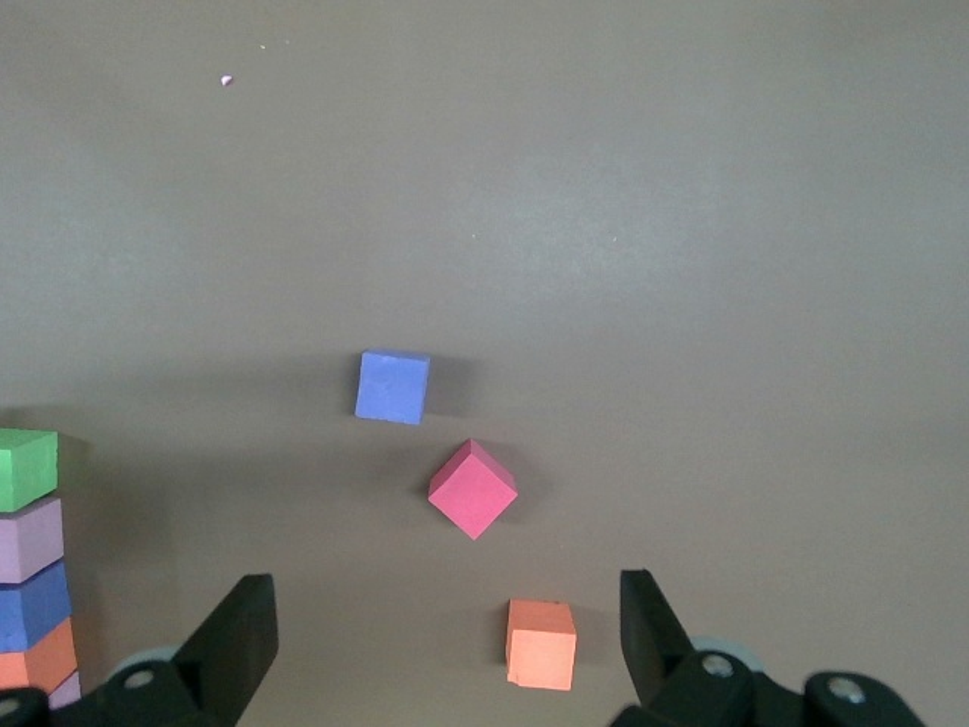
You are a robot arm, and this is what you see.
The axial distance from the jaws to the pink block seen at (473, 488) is 0.362 m.
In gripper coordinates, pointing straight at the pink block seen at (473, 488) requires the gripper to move down.
